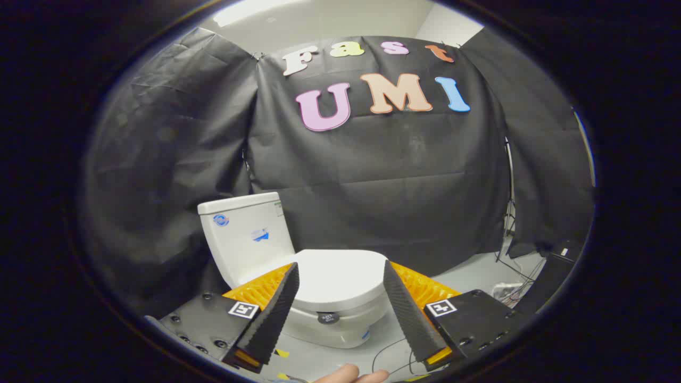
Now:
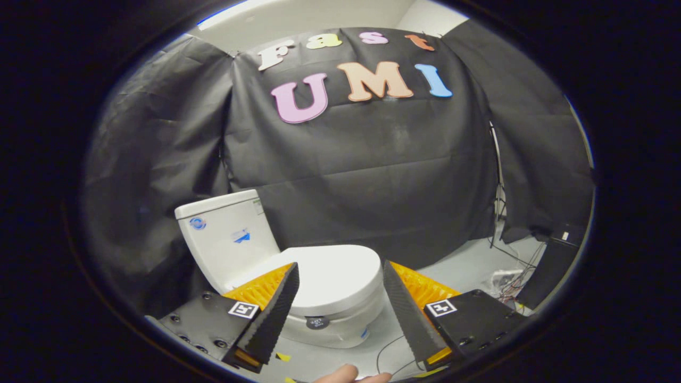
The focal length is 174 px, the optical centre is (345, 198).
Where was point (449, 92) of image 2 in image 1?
[467, 107]
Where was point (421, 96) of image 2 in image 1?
[440, 110]
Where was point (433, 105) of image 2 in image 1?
[451, 119]
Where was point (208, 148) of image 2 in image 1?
[233, 148]
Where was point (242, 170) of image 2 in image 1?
[264, 172]
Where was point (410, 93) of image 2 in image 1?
[430, 107]
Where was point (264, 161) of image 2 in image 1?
[286, 165]
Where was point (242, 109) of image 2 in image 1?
[266, 113]
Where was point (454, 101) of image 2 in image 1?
[472, 116]
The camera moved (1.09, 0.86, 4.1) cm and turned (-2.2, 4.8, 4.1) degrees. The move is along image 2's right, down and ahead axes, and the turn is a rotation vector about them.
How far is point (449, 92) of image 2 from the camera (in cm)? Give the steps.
Same point in image 1: (467, 107)
Lens distortion: too large to triangulate
Estimated depth ≈ 64.7 cm
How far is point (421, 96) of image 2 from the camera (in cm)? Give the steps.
Same point in image 1: (440, 110)
Lens distortion: too large to triangulate
Estimated depth ≈ 67.5 cm
